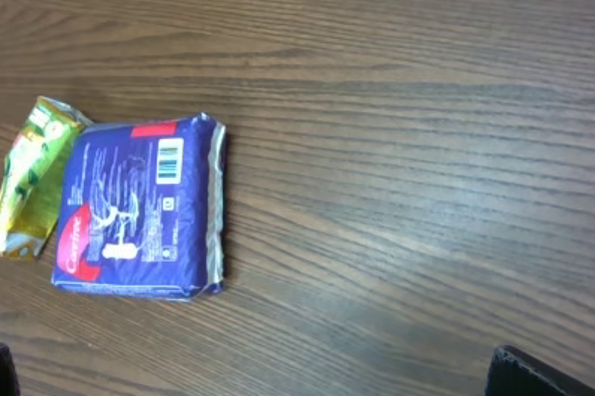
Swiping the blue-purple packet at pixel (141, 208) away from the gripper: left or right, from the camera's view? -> Left
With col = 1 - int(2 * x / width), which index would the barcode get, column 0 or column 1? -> Column 1
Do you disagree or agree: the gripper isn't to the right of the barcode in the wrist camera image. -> Disagree
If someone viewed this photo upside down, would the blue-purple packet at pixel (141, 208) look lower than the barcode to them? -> No
